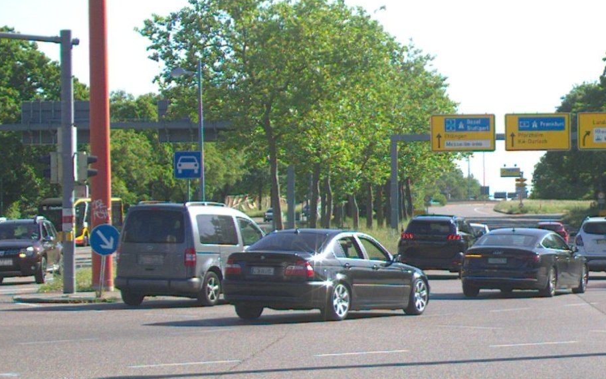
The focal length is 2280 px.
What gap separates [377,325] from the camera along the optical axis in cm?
3208

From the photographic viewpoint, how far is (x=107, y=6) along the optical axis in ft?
158

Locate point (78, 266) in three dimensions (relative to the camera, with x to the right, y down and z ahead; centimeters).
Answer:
(-485, 165, 4962)

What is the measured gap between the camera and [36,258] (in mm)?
54721

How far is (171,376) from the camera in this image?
22222 millimetres

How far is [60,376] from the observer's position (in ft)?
72.4

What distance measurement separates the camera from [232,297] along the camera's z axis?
33886 millimetres

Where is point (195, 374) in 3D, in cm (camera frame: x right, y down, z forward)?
(-106, 179, 2228)

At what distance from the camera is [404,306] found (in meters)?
35.8

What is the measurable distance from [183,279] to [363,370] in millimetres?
16811

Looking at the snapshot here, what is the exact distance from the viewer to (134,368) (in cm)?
2328

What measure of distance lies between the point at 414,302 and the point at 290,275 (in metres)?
3.39

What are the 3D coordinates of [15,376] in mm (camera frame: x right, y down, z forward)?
(-2767, 1790, 22090)

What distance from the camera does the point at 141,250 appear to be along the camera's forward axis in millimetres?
40031
